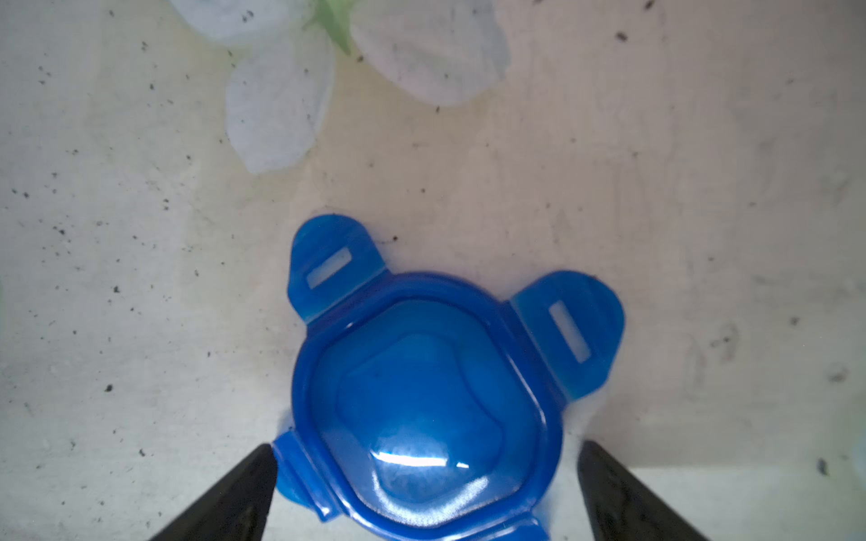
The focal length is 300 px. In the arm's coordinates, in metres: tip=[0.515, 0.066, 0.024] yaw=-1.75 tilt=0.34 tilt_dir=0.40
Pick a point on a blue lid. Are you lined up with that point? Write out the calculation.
Blue lid: pixel (440, 376)
Where the gripper would land: (430, 440)
Error right in the picture ≈ 0.002 m
Error up in the picture ≈ 0.021 m
Picture right, in the arm's axes = (cos(yaw), sin(yaw)) = (cos(-1.75), sin(-1.75)) = (-0.178, -0.984)
Picture up, in the arm's axes = (-sin(yaw), cos(yaw)) = (0.984, -0.178)
Move = error right * picture right + error up * picture up = 0.002 * (-0.178, -0.984) + 0.021 * (0.984, -0.178) = (0.020, -0.006) m
Goal = tip + move = (0.515, 0.066) + (0.020, -0.006) = (0.535, 0.060) m
Length of the move = sqrt(0.020^2 + (-0.006)^2) = 0.021 m
Lined up (within 0.02 m)? 0.021 >= 0.02, so no
